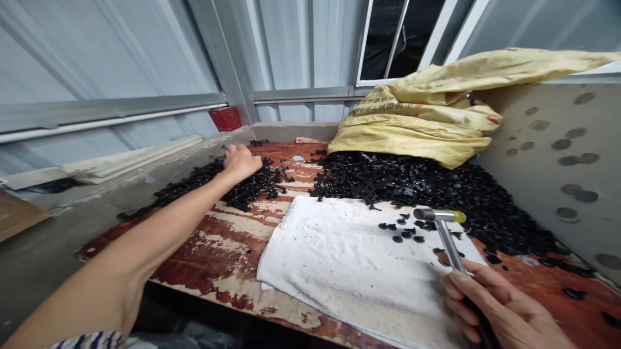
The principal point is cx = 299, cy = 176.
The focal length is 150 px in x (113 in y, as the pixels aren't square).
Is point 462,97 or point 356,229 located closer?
point 356,229

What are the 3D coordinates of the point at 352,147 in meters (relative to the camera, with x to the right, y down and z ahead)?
(0.181, -0.130, 0.513)

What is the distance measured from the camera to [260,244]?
31.0 cm

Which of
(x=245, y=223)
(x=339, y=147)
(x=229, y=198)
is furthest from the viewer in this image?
(x=339, y=147)

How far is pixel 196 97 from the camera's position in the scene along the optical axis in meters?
0.659

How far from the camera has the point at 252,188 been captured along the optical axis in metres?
0.445

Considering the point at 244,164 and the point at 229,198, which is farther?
the point at 229,198

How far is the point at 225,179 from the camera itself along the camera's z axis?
0.891ft

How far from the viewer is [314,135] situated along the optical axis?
2.672 ft

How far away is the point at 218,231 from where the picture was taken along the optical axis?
13.60 inches

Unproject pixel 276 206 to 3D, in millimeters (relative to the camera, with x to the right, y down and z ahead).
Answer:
(-64, 110, 406)

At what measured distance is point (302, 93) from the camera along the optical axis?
79.2 cm

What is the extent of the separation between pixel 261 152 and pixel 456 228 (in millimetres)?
741

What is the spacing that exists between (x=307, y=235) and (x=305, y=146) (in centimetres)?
60.8

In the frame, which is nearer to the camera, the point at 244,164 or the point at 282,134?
the point at 244,164

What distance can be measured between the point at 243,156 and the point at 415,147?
43.9 centimetres

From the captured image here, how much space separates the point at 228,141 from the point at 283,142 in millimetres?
290

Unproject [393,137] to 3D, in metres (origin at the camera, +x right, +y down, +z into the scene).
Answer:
(0.276, -0.148, 0.443)

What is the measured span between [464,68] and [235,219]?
86.7cm

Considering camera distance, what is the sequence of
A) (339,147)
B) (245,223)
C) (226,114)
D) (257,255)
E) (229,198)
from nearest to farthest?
(257,255), (245,223), (229,198), (339,147), (226,114)

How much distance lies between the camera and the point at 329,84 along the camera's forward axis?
0.725 metres

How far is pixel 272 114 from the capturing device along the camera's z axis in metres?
0.922

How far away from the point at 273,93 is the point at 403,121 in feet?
2.292
